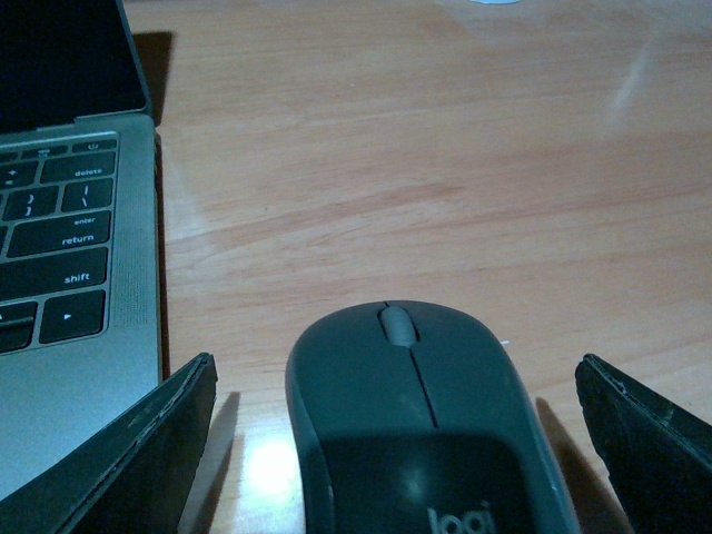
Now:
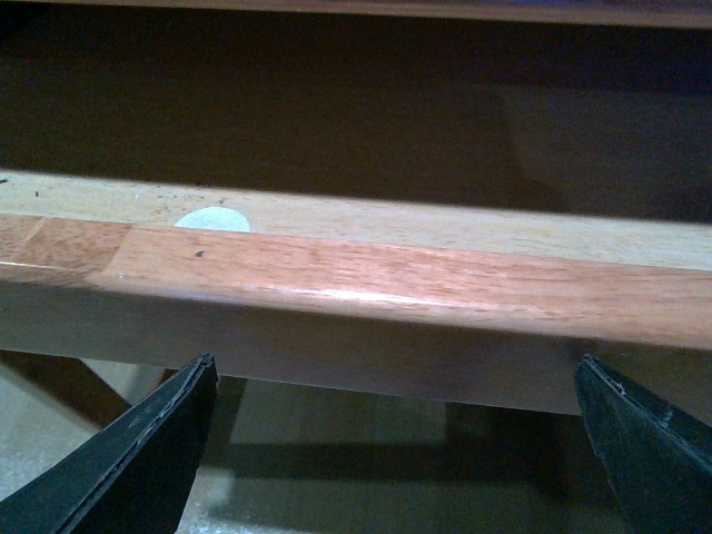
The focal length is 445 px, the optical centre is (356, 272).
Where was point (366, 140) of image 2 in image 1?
out of view
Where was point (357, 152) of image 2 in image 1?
out of view
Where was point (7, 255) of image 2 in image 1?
out of view
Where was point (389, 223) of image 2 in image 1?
out of view
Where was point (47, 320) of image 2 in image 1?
out of view
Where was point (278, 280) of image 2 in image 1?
out of view
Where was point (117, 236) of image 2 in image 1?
out of view
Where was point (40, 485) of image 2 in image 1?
on the gripper
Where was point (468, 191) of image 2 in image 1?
out of view
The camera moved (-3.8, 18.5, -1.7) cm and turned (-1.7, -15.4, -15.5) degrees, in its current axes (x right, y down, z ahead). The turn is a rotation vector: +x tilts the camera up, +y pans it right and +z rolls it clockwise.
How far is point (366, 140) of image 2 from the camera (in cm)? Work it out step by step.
In image 1: out of view, so can't triangulate
Estimated depth: about 17.5 cm
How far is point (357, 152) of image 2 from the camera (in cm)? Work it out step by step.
In image 1: out of view, so can't triangulate
Estimated depth: about 17.0 cm
